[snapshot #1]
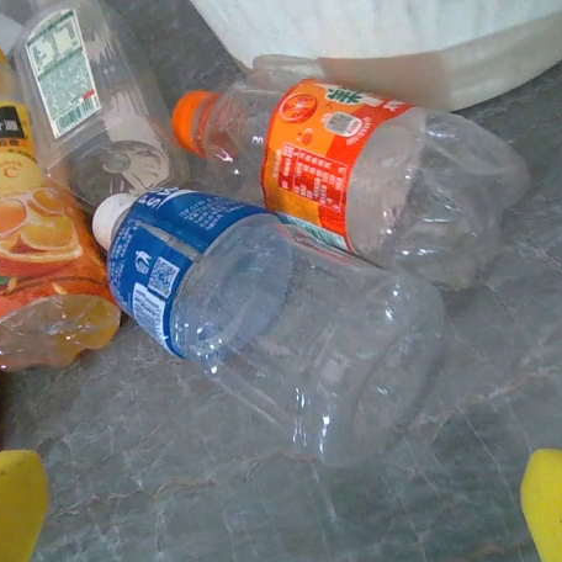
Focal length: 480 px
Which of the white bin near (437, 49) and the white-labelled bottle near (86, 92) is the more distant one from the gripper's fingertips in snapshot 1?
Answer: white-labelled bottle
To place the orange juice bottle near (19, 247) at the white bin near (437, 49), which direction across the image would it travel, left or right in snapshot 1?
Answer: right
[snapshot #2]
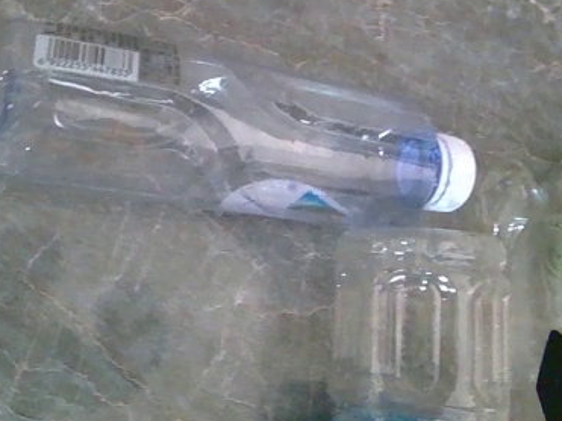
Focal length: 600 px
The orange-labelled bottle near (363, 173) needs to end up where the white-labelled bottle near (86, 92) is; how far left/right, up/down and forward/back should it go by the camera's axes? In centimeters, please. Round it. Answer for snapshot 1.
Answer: 11 left, then 5 up, then 5 forward
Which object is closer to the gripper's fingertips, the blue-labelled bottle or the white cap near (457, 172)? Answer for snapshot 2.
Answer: blue-labelled bottle
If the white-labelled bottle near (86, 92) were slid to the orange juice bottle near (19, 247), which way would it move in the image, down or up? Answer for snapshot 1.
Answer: down
